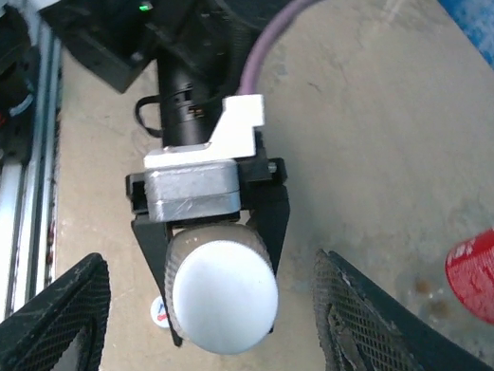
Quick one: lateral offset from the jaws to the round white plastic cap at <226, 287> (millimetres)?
Right by 5 millimetres
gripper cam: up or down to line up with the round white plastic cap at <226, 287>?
Down
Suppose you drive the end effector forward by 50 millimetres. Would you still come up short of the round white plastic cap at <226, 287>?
No
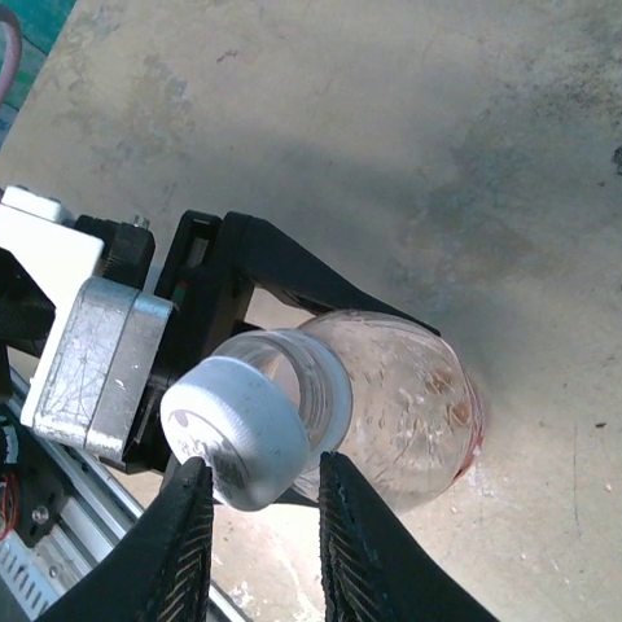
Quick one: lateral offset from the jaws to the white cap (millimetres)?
Left by 8 millimetres
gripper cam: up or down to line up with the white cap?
Up
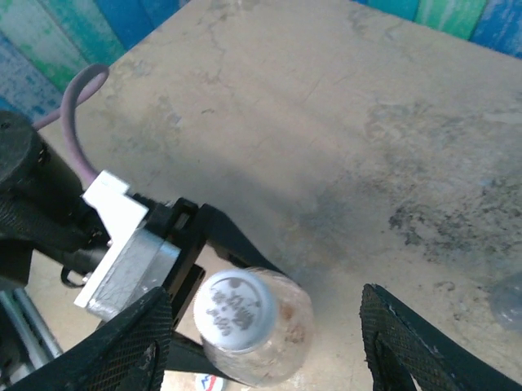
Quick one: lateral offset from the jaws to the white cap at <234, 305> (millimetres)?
Left by 12 millimetres
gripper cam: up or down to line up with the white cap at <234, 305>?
Down
